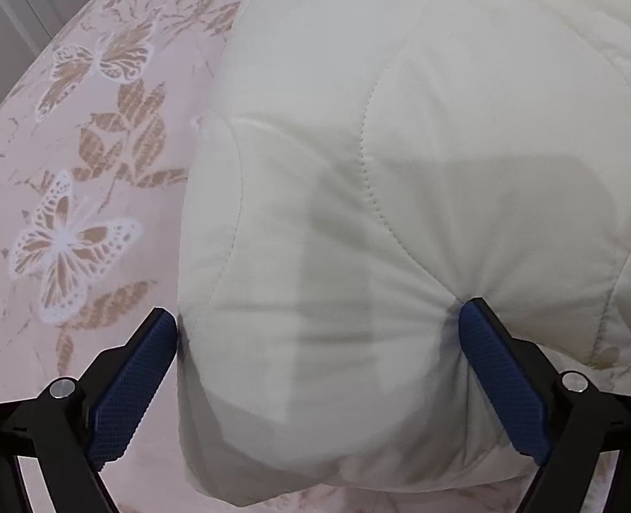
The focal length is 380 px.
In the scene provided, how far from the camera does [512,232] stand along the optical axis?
0.098m

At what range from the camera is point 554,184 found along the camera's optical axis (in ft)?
0.302

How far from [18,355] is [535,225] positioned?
282 millimetres

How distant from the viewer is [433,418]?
0.335 ft

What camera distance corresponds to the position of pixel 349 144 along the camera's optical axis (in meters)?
0.106

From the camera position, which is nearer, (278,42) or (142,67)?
(278,42)

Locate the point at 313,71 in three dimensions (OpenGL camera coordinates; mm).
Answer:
(-1, 59, -112)

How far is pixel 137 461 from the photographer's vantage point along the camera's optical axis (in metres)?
0.159

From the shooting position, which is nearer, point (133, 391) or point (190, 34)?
point (133, 391)

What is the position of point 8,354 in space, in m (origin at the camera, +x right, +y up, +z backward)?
(-0.203, -0.075, -0.185)

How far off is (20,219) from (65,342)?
0.120m

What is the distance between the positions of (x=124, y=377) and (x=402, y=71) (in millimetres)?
115

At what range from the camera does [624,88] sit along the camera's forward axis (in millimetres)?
83

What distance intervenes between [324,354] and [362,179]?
0.050 meters

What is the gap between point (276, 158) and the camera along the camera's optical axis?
109mm

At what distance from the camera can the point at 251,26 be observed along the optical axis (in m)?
0.131

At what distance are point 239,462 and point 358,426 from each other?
0.124ft

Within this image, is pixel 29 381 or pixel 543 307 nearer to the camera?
pixel 543 307

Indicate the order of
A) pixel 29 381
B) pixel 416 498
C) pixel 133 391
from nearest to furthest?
pixel 133 391 < pixel 416 498 < pixel 29 381

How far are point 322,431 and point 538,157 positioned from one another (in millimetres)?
99

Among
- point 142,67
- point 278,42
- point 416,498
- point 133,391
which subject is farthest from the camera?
point 142,67

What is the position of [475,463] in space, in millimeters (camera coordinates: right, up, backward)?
(51, -70, -102)

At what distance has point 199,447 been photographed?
0.345ft
